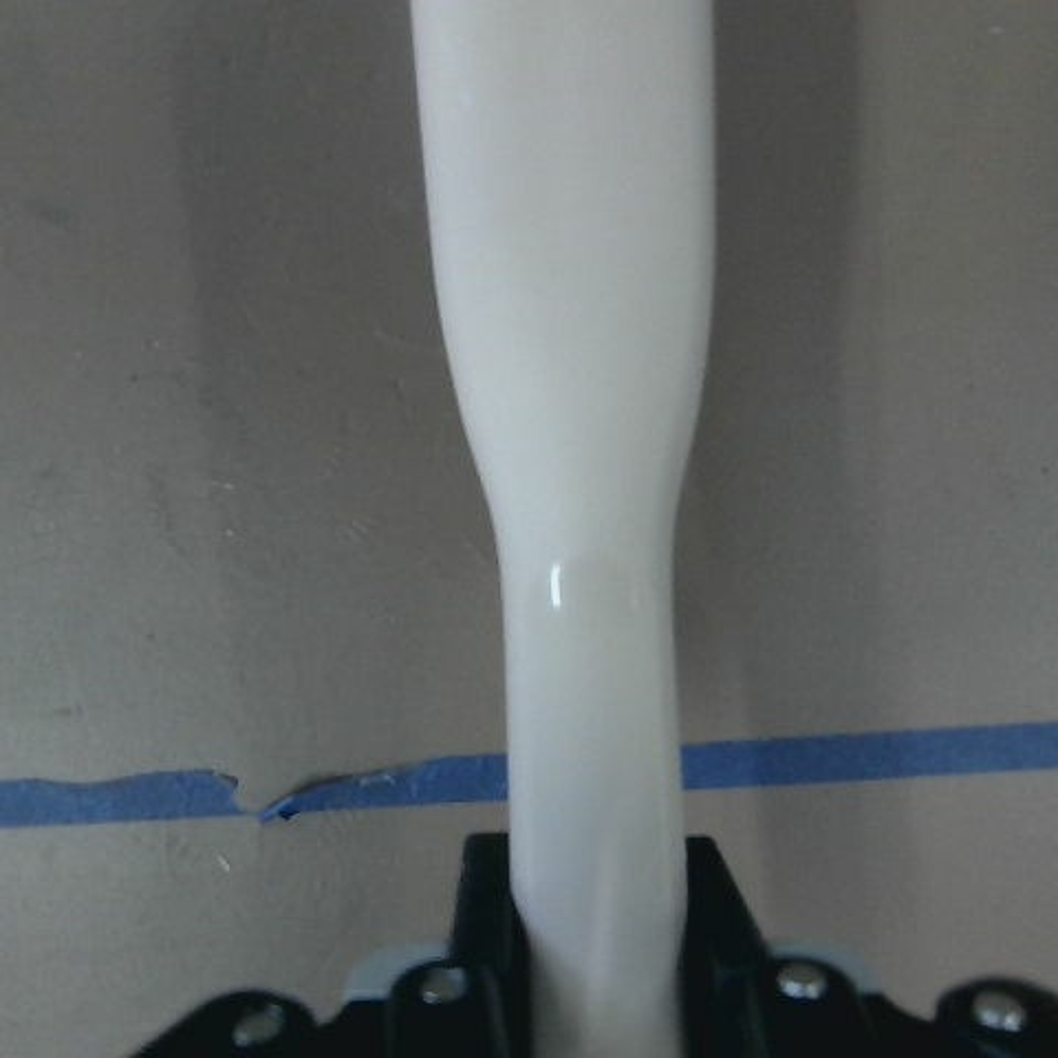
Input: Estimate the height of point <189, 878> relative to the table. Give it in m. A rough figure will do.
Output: 0.00 metres
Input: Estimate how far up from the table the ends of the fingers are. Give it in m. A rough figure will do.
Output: 0.05 metres
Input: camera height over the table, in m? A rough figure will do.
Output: 0.20 metres
